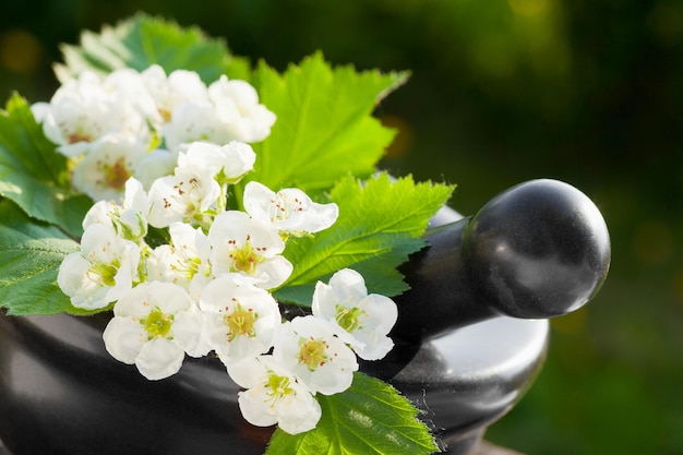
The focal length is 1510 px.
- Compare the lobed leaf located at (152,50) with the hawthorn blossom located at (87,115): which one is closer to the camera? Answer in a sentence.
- Of the hawthorn blossom located at (87,115) and the lobed leaf located at (152,50), the one nearer the lens is the hawthorn blossom.
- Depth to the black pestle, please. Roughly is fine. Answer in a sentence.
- The distance from the camera to the black pestle is 32 centimeters.
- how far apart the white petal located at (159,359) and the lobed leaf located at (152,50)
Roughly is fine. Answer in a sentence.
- The straight-line distance between the white petal located at (159,359) and the lobed leaf located at (152,50) is 15 centimeters.
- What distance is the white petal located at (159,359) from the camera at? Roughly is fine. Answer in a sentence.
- The camera's distance to the white petal located at (159,359) comes out to 31 centimeters.
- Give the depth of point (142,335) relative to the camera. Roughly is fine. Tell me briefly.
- Point (142,335) has a depth from the camera of 31 centimeters.
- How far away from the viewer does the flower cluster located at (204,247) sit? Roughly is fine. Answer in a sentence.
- The flower cluster located at (204,247) appears at a camera distance of 30 centimeters.
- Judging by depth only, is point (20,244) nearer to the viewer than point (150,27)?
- yes
